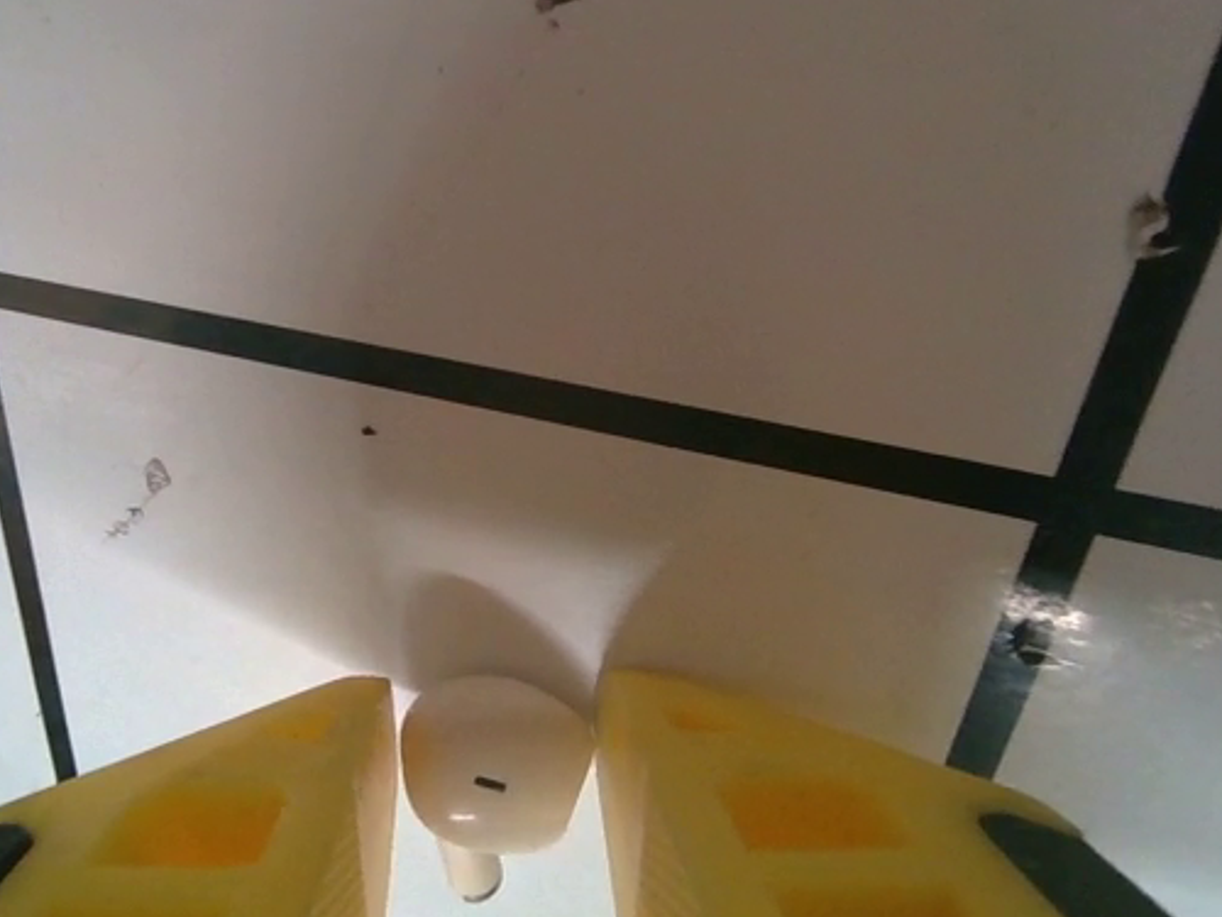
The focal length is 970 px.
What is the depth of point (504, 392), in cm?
8.1
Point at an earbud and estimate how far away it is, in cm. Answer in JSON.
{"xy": [494, 754], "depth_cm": 9.1}
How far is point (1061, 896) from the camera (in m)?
0.054
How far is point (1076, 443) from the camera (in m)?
0.068
